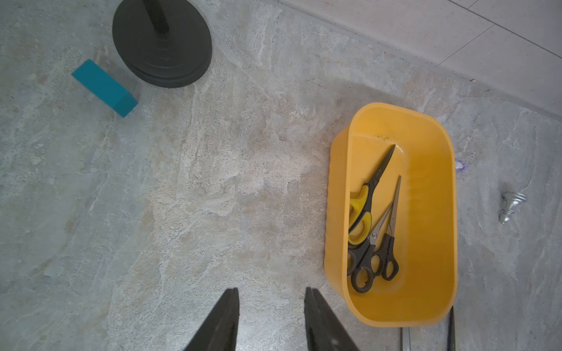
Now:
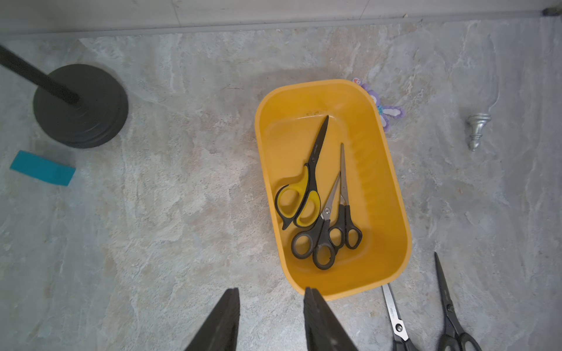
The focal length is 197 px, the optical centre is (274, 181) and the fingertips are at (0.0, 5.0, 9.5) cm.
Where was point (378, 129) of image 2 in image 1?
[451, 174]
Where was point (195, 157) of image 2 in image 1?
[263, 137]
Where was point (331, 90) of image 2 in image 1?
[413, 123]
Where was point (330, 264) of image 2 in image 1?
[366, 289]
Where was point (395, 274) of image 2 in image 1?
[429, 320]
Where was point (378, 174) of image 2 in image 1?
[435, 217]
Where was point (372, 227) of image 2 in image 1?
[408, 265]
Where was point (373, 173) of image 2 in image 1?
[428, 215]
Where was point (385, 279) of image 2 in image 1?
[413, 322]
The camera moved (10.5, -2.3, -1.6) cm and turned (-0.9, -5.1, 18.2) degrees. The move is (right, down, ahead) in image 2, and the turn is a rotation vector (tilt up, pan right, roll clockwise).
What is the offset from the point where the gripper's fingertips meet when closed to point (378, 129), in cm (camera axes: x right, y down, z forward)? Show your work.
Match in image 1: (451, 174)
Lens distortion: small
Without the rotation = (451, 174) rotated by (0.9, 5.1, -18.2) degrees = (473, 107)
Parallax in x = 473 - 378 = 95 px
Pixels from centre = 473 - 274 = 199 px
Depth = (focal length · move right - pixels from centre · move ahead) / parallax = (197 · 10.5 - 199 · (-1.6)) / 95 = (2068.5 - (-318.4)) / 95 = 2386.9 / 95 = 25.1 cm
Right of the camera ≈ 13.2 cm
Down from the camera ≈ -6.4 cm
Offset = (right, down, depth) - fingertips = (13.2, -6.4, 25.1) - (0.0, 5.0, 9.5) = (13.2, -11.4, 15.6) cm
If I closed now, would that point be between the fingertips? no
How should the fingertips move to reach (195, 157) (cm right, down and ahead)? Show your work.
Match in image 1: (263, 137)
Lens distortion: small
Without the rotation = (263, 137) rotated by (0.9, 5.1, -18.2) degrees = (267, 137)
Parallax in x = 267 - 195 = 72 px
Pixels from centre = 267 - 274 = -7 px
Depth = (focal length · move right - pixels from centre · move ahead) / parallax = (197 · 10.5 - (-7) · (-1.6)) / 72 = (2068.5 - 11.2) / 72 = 2057.3 / 72 = 28.6 cm
Right of the camera ≈ -11.6 cm
Down from the camera ≈ -3.4 cm
Offset = (right, down, depth) - fingertips = (-11.6, -3.4, 28.6) - (0.0, 5.0, 9.5) = (-11.6, -8.4, 19.1) cm
If I closed now, would that point be between the fingertips? no
